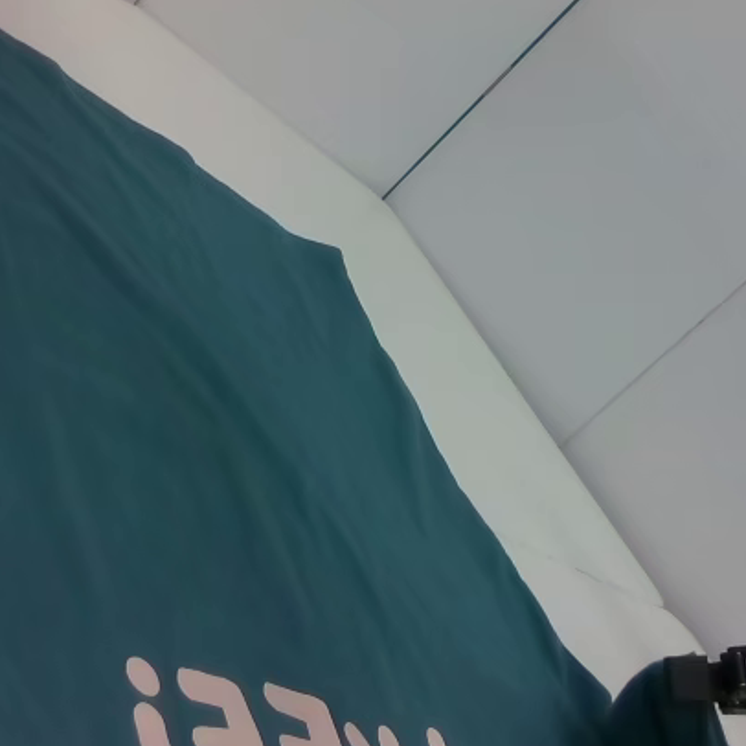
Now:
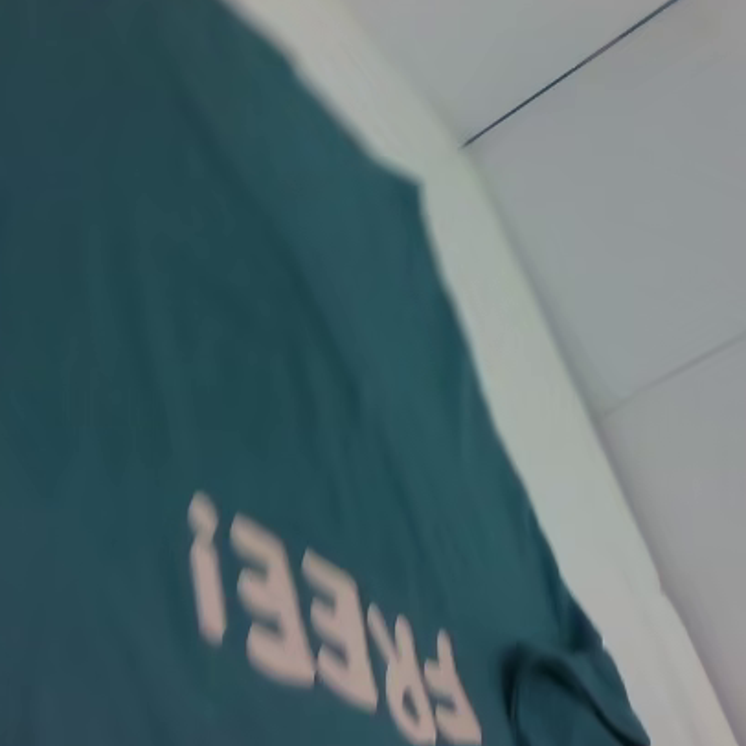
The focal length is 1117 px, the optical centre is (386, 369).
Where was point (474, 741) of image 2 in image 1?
out of view
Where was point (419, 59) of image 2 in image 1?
[320, 123]
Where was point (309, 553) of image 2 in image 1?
[269, 686]
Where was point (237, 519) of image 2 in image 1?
[182, 671]
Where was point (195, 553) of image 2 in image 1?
[138, 722]
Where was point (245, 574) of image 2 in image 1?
[199, 729]
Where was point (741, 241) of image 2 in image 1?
[671, 243]
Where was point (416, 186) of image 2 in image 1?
[333, 255]
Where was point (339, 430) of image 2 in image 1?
[286, 537]
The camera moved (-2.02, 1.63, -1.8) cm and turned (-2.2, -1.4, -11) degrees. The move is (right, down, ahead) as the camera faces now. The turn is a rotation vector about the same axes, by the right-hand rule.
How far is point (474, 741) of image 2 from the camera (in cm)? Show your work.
In image 1: out of view, so can't triangulate
Depth ≈ 43.4 cm
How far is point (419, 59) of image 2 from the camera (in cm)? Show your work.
In image 1: (320, 123)
Lens distortion: small
With the camera's turn undone = (320, 123) rotated by (2.2, 1.4, 11) degrees = (399, 72)
Shift in x = 399 − 419 = -20 px
Pixels from centre = 399 − 386 = 13 px
Depth = (focal length × move right − pixels from centre × move ahead) ÷ shift = (1117 × (-2.02) − 13 × (-1.8)) ÷ (-20) = (-2256.34 − (-23.4)) ÷ (-20) = -2232.94 ÷ (-20) = 111.6 cm
